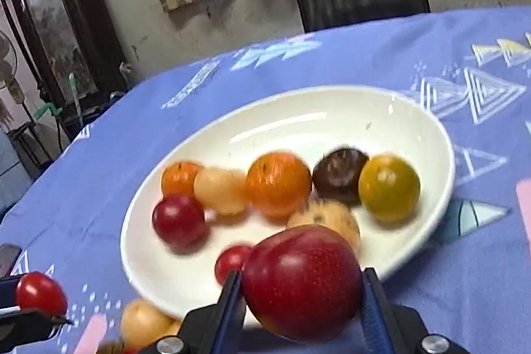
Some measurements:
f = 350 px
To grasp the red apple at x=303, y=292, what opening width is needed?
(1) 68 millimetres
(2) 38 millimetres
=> 2
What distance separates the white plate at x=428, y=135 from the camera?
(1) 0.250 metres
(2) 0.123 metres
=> 1
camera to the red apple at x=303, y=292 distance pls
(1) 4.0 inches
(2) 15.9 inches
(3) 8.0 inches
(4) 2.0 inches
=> 1
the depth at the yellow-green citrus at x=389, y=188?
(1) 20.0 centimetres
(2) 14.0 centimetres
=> 1
